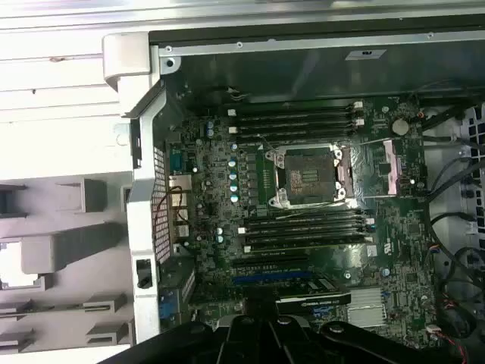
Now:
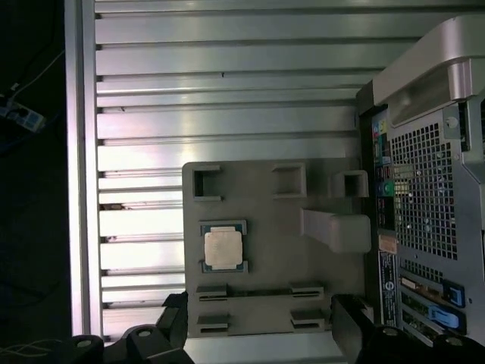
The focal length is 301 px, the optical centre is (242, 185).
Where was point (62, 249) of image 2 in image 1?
hidden
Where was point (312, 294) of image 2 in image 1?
[104, 308]
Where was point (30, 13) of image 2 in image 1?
out of view
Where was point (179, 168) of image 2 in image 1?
out of view
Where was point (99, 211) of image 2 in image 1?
out of view
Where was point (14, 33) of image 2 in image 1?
out of view
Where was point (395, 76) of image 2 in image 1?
hidden
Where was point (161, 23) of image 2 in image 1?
out of view
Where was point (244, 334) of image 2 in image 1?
[48, 349]
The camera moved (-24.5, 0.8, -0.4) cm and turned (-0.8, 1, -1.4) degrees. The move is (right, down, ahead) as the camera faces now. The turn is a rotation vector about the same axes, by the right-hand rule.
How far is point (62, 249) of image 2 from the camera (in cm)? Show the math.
Match in image 1: hidden, so can't triangulate
Estimated depth ≈ 114.7 cm
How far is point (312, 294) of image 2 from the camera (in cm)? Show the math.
Match in image 1: (104, 308)
Lens distortion: small
With the camera's turn undone = (104, 308) rotated by (0.8, -1, 1.4) degrees = (95, 301)
Parallax in x = 95 - 312 = -217 px
Pixels from centre = 95 - 242 = -147 px
Depth = (focal length · move right - pixels from centre · move ahead) / parallax = (301 · (-24.5) - (-147) · (-0.4)) / (-217) = (-7374.5 - 58.8) / (-217) = -7433.3 / (-217) = 34.3 cm
